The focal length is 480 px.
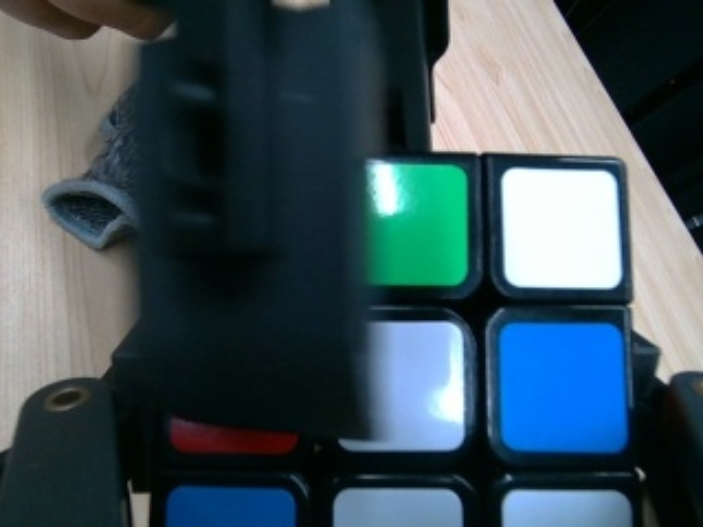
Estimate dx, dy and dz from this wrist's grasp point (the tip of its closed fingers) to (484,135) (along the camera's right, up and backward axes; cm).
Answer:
(8.9, 9.4, -21.9)

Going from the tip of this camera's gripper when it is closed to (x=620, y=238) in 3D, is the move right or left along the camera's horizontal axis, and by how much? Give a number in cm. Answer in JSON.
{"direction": "right", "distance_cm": 3.9}

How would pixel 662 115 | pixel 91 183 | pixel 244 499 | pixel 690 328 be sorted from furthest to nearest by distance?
pixel 662 115, pixel 690 328, pixel 91 183, pixel 244 499

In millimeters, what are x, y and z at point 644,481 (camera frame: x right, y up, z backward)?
(42, -32, -71)

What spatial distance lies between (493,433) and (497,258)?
0.082 feet

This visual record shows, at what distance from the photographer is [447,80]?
0.339 metres

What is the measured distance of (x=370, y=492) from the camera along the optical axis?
0.068 metres

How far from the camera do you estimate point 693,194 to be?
1.654 m

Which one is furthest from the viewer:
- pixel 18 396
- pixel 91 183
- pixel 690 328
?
pixel 690 328

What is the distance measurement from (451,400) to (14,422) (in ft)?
0.422

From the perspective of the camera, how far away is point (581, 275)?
73mm

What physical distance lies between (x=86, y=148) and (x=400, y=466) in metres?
0.170

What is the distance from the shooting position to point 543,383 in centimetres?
7.0

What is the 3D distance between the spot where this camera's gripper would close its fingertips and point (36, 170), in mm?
131

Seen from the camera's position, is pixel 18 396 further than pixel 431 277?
Yes

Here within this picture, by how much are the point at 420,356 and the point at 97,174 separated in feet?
0.476

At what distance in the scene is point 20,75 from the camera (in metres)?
0.175

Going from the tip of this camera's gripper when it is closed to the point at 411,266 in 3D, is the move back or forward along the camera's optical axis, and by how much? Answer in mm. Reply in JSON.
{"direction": "back", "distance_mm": 42}

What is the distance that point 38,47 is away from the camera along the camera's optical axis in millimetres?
184

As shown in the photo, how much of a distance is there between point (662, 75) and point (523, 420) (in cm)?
159.7

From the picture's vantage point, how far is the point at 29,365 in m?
0.137

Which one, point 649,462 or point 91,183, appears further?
point 91,183

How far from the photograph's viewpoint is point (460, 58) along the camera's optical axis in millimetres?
364

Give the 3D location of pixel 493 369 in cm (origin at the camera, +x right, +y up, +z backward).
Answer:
(2.0, -1.5, -7.0)

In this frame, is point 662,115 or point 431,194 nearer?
point 431,194

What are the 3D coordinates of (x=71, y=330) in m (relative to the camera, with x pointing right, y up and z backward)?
(-0.090, -0.022, -0.147)

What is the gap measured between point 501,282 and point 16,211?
0.523ft
